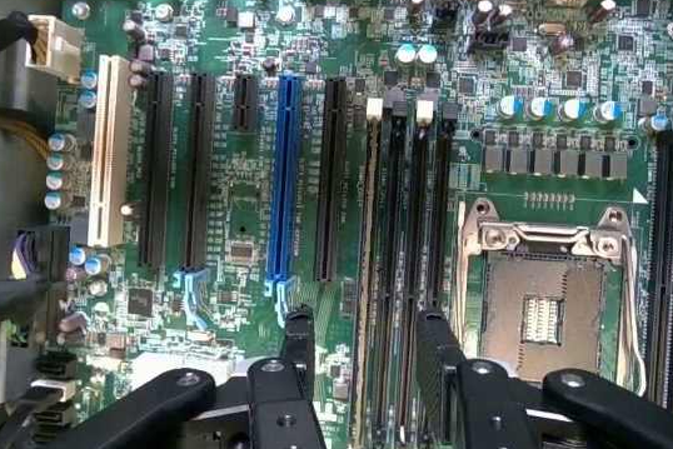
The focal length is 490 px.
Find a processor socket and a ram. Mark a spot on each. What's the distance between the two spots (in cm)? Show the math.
Processor socket: pixel (546, 308), depth: about 21.2 cm
Ram: pixel (367, 295), depth: about 21.9 cm
Offset in the image plane: about 7.7 cm
Depth offset = 21.9 - 21.2 = 0.7 cm
Total distance = sqrt(offset in the image plane^2 + depth offset^2) = sqrt(7.7^2 + 0.7^2) = 7.7 cm
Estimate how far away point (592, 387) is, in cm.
9.8
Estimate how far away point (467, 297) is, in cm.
21.6
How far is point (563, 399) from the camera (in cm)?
9.5
